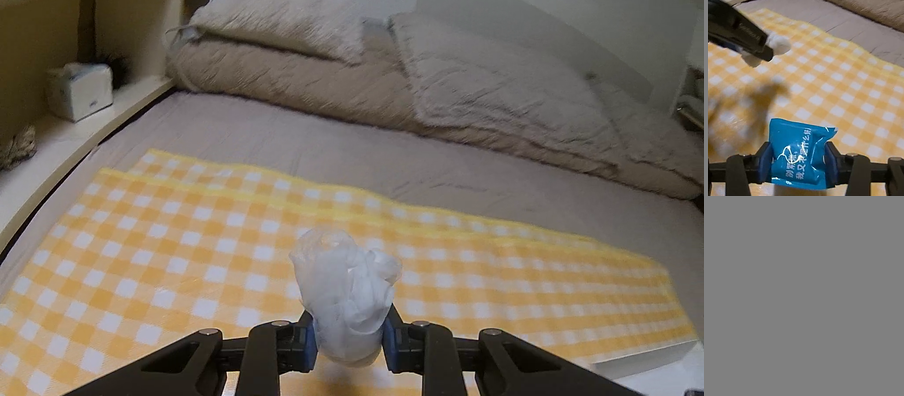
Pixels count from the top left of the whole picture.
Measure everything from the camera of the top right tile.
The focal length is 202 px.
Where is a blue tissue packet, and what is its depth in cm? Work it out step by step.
Location: (799, 156)
Edge pixels: (794, 187), (803, 123)
Size in pixels = sqrt((803 - 794)**2 + (187 - 123)**2) = 65 px
Actual size ~ 4.3 cm
Depth = focal length * actual size / size in pixels = 202 * 4.3 / 65 = 13.4 cm
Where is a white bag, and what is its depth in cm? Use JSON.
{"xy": [777, 42], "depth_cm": 20.0}
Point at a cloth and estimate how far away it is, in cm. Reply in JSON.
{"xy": [849, 98], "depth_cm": 34.0}
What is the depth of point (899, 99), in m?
0.34
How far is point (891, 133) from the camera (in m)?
0.29
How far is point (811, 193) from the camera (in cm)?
21.2
